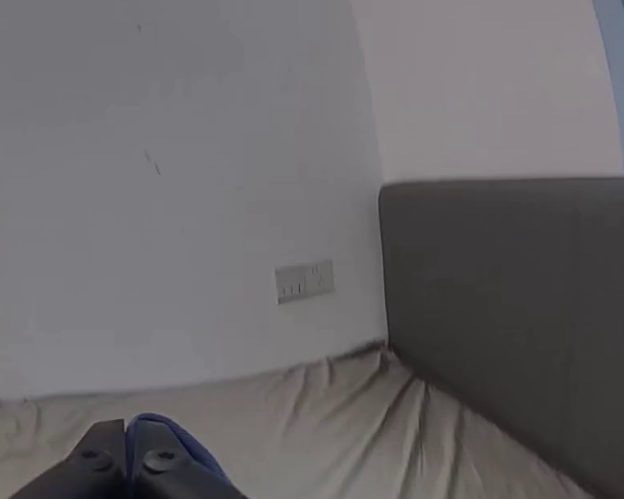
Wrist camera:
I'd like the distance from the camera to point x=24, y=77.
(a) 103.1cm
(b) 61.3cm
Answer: (a)
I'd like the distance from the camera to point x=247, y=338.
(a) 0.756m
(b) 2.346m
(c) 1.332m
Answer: (c)
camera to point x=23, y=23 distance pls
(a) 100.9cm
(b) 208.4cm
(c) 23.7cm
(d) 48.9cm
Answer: (a)
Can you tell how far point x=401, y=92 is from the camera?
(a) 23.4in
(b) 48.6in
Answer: (b)
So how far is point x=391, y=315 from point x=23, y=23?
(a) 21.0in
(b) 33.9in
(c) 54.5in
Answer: (c)
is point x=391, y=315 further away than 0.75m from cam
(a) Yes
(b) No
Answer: (a)
